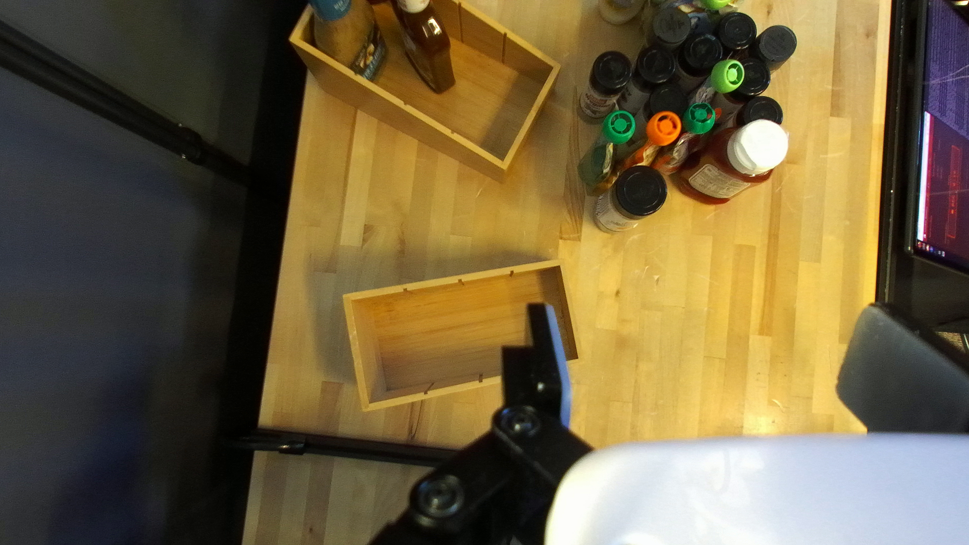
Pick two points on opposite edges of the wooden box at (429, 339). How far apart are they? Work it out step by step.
Real size: about 26.3 cm
Opposite edges: (352, 353), (570, 315)
Size in pixels = sqrt((570 - 352)^2 + (353 - 315)^2) = 221 px
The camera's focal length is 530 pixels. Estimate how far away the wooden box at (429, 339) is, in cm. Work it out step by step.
Distance from the camera = focal length * real size / size in pixels = 530 * 26.3 / 221 = 63.1 cm
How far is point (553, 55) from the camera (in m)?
0.70
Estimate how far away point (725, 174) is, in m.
0.58
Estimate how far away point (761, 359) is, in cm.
67.3
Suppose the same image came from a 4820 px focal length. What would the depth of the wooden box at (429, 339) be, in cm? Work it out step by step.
Distance from the camera = focal length * real size / size in pixels = 4820 * 26.3 / 221 = 573.6 cm
